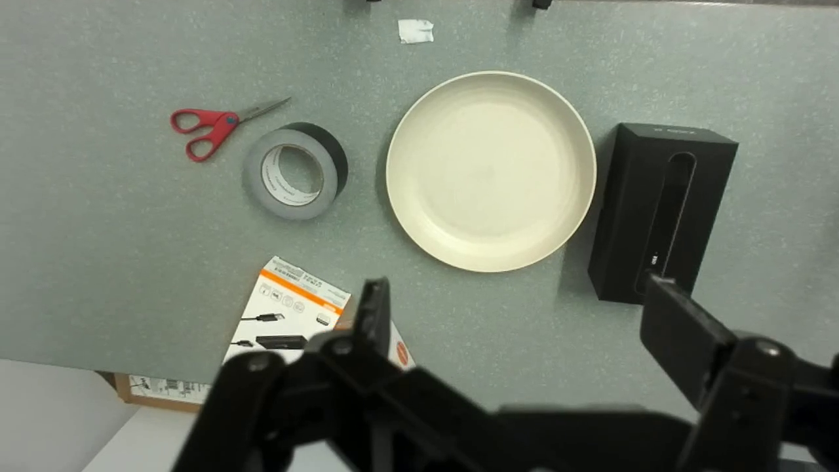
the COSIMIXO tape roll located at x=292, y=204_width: 11.5 cm.
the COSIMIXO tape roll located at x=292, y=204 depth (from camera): 62.1 cm.
